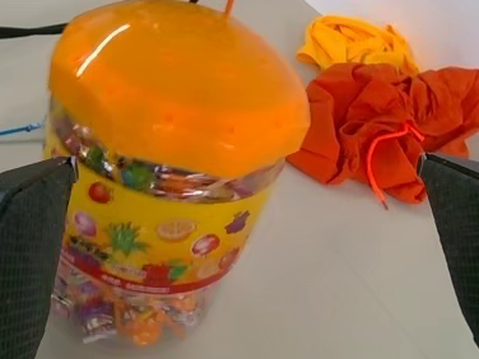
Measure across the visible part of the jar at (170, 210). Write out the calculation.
Real size ≈ 22.6 cm
Edges: (160, 342), (186, 3)
Apparent size = √((186 − 160)² + (342 − 3)²) = 340 px
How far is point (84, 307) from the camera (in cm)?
31.7
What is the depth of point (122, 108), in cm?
22.4
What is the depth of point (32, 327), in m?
0.077
